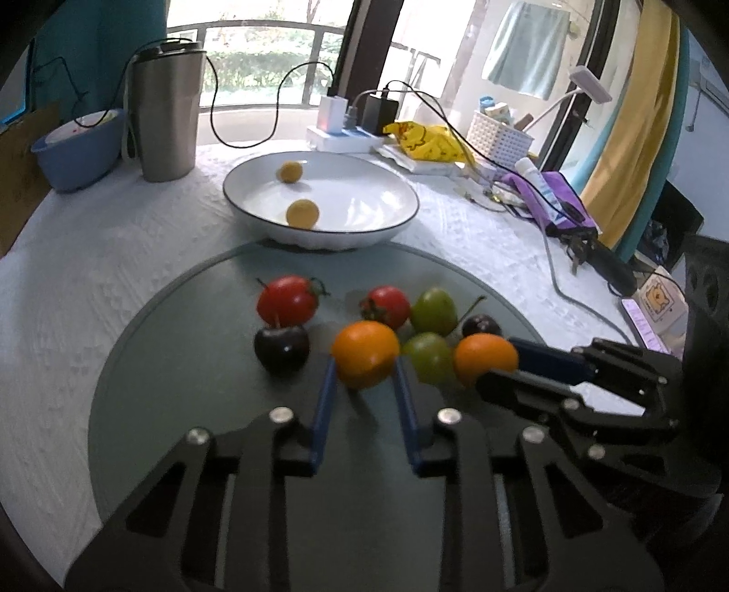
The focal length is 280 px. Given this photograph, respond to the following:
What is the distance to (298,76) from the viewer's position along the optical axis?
4.747ft

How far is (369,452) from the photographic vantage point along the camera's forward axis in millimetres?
118

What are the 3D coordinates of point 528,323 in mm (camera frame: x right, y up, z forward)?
(142, -26, 207)

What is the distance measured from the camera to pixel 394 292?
0.162 m

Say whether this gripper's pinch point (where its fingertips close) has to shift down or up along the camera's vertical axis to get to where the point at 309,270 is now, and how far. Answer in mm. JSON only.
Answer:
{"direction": "up", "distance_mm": 51}

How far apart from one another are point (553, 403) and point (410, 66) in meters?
2.396

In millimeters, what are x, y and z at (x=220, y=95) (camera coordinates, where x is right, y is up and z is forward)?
(-927, 1296, 1304)

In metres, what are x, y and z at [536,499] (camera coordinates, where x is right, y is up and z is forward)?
(0.041, -0.048, 0.042)

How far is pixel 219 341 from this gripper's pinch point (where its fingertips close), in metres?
0.080

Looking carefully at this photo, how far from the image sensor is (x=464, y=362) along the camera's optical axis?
0.134m

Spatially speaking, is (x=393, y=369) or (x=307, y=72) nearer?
(x=393, y=369)

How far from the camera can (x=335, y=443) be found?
0.388 feet

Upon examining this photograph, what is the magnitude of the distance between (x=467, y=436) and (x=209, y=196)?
0.287 metres

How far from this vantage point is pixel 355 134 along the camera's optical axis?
0.387m

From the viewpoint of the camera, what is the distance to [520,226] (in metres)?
0.345

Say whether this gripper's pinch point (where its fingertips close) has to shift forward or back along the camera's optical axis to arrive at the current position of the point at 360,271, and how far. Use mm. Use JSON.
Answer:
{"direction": "forward", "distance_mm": 74}

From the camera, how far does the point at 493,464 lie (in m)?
0.062

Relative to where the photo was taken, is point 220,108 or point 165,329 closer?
point 165,329

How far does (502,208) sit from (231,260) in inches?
14.86

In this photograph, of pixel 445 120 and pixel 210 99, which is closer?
pixel 445 120

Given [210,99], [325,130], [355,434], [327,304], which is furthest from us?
[210,99]

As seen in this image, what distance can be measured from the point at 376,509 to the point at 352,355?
7.5 cm

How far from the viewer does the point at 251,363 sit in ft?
0.449

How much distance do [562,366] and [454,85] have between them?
7.636 ft

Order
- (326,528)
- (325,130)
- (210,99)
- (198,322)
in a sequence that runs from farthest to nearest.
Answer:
(210,99)
(325,130)
(198,322)
(326,528)

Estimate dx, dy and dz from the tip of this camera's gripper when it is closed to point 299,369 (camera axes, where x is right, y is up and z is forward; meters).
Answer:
(-0.032, -0.004, 0.004)

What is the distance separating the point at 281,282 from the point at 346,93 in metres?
0.450
